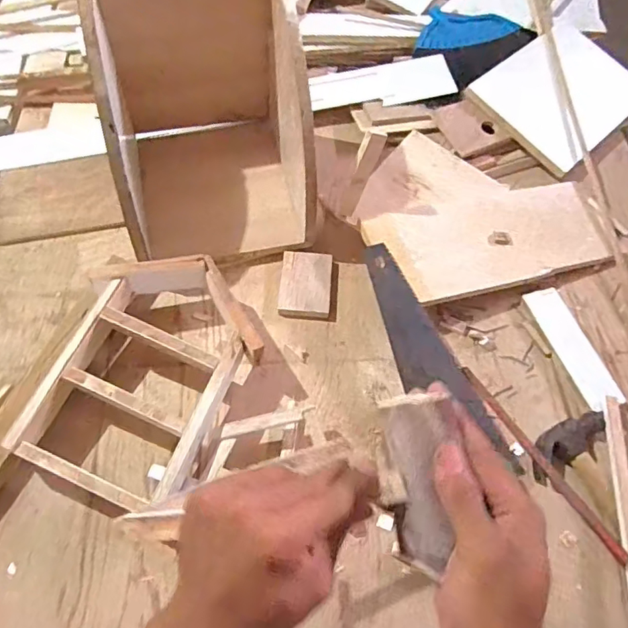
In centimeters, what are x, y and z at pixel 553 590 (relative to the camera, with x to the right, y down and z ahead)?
(30.2, 34.9, 67.2)

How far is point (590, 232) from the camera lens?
2.972 feet

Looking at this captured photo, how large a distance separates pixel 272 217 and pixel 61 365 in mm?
413

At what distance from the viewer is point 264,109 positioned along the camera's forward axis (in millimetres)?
1093

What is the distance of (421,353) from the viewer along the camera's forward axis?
2.511 ft

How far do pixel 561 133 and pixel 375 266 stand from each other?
52.4 centimetres

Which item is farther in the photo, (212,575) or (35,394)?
(35,394)

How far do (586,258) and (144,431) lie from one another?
0.751 m

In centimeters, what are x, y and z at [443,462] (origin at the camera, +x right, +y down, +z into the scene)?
(7.7, 8.8, 31.4)

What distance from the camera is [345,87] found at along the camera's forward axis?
1068 millimetres

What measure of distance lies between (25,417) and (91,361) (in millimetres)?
133

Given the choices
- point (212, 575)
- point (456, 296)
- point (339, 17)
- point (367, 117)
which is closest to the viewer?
point (212, 575)

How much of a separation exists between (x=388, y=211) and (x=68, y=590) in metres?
0.707

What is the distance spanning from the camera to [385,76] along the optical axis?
1.085 m

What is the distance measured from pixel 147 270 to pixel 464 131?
2.109 ft

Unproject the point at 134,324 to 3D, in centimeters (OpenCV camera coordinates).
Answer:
(-24.4, 1.4, 70.6)

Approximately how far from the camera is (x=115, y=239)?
865mm

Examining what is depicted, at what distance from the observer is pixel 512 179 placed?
1.014 m

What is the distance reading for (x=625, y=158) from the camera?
41.01 inches

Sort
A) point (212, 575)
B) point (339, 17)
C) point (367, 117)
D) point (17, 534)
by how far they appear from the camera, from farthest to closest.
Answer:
1. point (339, 17)
2. point (367, 117)
3. point (17, 534)
4. point (212, 575)

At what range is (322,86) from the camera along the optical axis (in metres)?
1.071

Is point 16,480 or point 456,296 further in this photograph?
point 456,296

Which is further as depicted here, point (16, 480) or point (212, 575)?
point (16, 480)
